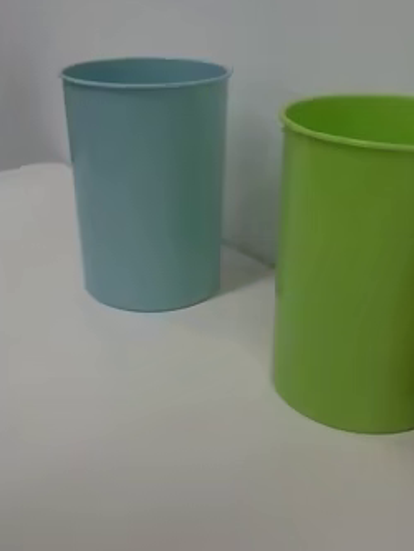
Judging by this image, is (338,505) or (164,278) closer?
(338,505)

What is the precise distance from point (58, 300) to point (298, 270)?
0.307 meters

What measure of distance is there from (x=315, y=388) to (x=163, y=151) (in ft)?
0.821

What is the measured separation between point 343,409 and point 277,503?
0.331 feet

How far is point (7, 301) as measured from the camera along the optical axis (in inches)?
26.81

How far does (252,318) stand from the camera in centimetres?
65.8

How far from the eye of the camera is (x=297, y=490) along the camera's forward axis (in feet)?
1.437

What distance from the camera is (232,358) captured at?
0.592 metres

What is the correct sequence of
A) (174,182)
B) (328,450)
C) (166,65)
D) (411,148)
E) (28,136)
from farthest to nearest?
(28,136) → (166,65) → (174,182) → (328,450) → (411,148)

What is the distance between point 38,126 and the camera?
1.158 meters

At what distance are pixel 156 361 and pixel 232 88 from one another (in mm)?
336

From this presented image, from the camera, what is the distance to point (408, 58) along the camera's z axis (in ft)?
1.856

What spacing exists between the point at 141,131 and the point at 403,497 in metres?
0.368

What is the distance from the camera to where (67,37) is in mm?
1000

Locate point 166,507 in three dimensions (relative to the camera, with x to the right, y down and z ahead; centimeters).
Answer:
(-2.7, 15.5, 42.2)

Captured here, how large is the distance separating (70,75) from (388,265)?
1.214 feet

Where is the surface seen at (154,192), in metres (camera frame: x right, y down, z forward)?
(-0.048, -0.075, 0.611)

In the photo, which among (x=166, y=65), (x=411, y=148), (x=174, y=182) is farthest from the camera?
(x=166, y=65)

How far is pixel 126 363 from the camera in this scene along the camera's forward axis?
0.579 metres

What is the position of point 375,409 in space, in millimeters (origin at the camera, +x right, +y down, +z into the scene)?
(127, 102, 486)

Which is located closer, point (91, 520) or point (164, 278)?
point (91, 520)

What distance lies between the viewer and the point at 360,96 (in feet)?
1.736
